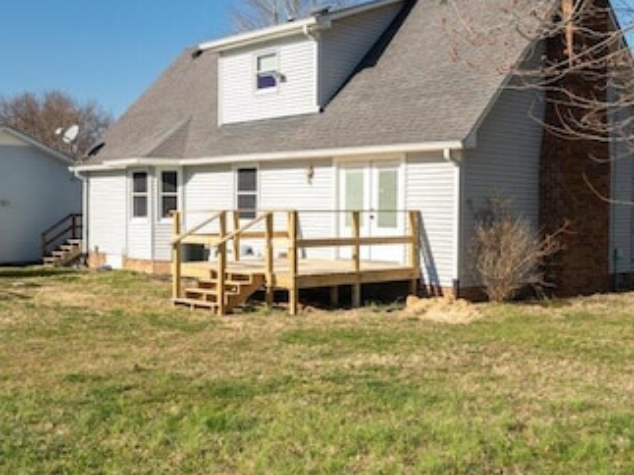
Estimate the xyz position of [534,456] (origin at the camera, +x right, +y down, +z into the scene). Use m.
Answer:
(1.50, 1.51, 5.67)

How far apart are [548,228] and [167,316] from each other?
24.6ft

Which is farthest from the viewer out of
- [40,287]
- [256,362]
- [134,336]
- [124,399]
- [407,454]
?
[40,287]

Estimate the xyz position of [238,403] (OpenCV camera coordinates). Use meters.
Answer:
(-0.69, 1.45, 7.02)

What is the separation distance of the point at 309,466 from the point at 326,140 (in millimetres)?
11095

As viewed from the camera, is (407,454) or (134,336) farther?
(134,336)

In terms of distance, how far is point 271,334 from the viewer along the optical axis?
1104 centimetres

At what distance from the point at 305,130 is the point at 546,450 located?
11.9 metres

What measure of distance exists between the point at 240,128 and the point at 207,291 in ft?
20.4

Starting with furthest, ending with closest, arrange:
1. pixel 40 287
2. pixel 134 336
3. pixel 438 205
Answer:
pixel 40 287
pixel 438 205
pixel 134 336

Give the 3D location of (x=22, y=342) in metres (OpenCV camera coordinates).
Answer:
(-3.82, 1.36, 10.21)

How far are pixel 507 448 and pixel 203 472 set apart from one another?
2.17 m

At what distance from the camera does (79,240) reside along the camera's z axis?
24.6 metres

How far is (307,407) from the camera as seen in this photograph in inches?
273

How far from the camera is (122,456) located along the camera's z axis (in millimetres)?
5572

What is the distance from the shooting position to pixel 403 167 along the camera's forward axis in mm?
14742

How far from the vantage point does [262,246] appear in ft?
56.4

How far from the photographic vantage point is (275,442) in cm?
590

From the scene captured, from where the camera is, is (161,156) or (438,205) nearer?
(438,205)

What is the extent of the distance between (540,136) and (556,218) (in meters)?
1.60

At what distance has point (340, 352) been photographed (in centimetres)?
970

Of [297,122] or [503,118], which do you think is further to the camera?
[297,122]

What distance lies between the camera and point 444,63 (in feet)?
51.1
